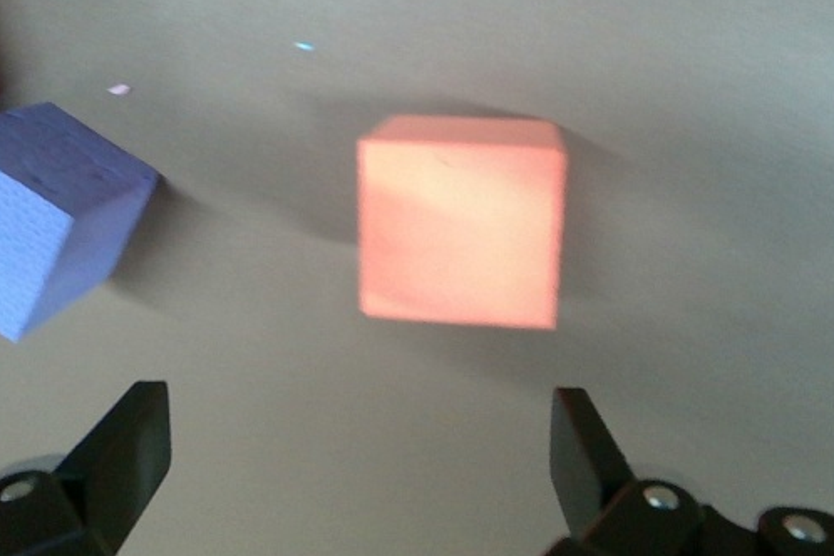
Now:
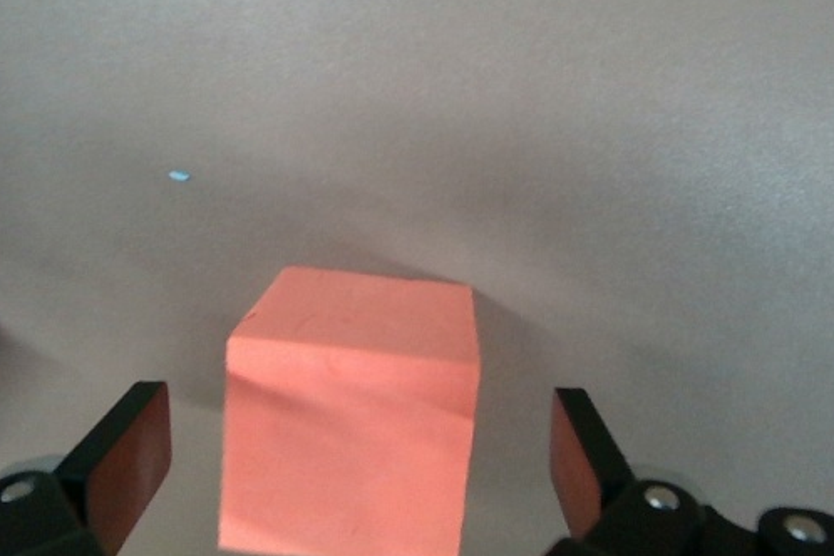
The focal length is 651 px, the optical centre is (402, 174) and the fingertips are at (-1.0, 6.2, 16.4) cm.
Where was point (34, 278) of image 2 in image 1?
[196, 140]
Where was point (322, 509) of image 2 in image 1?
[442, 280]
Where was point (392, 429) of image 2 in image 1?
[495, 209]
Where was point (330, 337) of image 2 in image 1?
[440, 139]
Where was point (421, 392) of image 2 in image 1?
[517, 176]
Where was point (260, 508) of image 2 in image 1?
[394, 282]
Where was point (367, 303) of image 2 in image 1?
[468, 126]
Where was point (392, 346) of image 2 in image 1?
[491, 141]
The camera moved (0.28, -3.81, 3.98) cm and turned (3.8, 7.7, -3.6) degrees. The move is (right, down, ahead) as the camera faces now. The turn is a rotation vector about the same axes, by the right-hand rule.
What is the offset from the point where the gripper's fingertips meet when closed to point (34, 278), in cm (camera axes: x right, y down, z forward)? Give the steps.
Same point in image 1: (196, 140)
Lens distortion: small
With the camera's turn undone = (196, 140) rotated by (-3.8, -7.7, 3.6) degrees = (97, 166)
Parallax in y = 166 − 278 = -112 px
Pixels from centre = 166 − 174 = -8 px
Depth = (focal length × move down − pixels from centre × move ahead) / parallax = (651 × (-3.81) − (-8) × 3.98) / (-112) = (-2480.31 − (-31.84)) / (-112) = -2448.47 / (-112) = 21.9 cm
Right of the camera = (x − centre x) × depth / focal length = (34 − 402) × 21.9 / 651 = -12.4 cm
Down from the camera = (y − centre y) × depth / focal length = (278 − 174) × 21.9 / 651 = 3.5 cm
From the fingertips = (right, down, depth) − fingertips = (-12.4, 3.5, 21.9) − (-1.0, 6.2, 16.4) = (-11.4, -2.7, 5.5) cm
Between the fingers? no
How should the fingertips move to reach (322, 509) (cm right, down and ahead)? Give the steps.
Same point in image 1: (442, 280)
Lens distortion: small
With the camera's turn undone = (442, 280) rotated by (-3.8, -7.7, 3.6) degrees = (346, 325)
Parallax in y = 325 − 509 = -184 px
Pixels from centre = 325 − 174 = 151 px
Depth = (focal length × move down − pixels from centre × move ahead) / parallax = (651 × (-3.81) − 151 × 3.98) / (-184) = (-2480.31 − 600.98) / (-184) = -3081.29 / (-184) = 16.7 cm
Right of the camera = (x − centre x) × depth / focal length = (322 − 402) × 16.7 / 651 = -2.1 cm
Down from the camera = (y − centre y) × depth / focal length = (509 − 174) × 16.7 / 651 = 8.6 cm
From the fingertips = (right, down, depth) − fingertips = (-2.1, 8.6, 16.7) − (-1.0, 6.2, 16.4) = (-1.1, 2.4, 0.3) cm
Between the fingers? no
